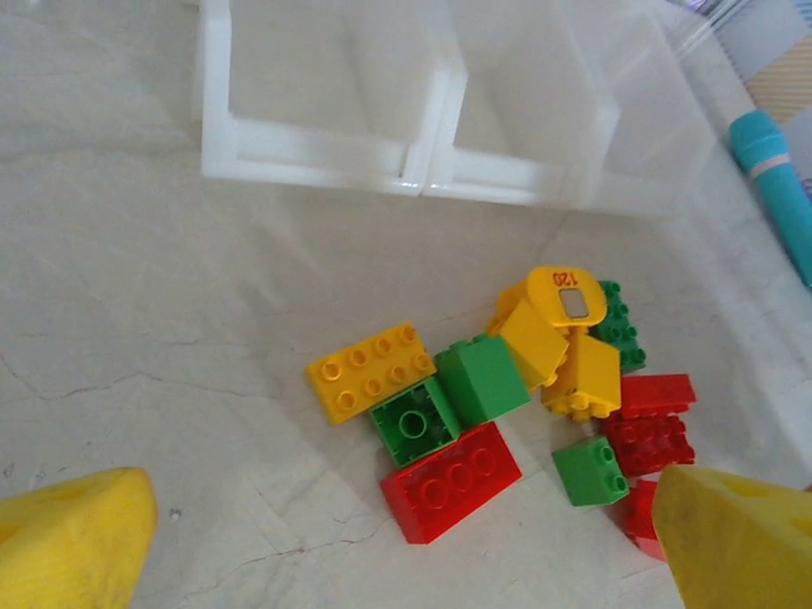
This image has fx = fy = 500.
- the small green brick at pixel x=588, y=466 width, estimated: 3.2 cm
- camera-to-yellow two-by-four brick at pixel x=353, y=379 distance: 24.2 cm
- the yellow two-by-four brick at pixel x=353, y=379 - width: 3.0 cm
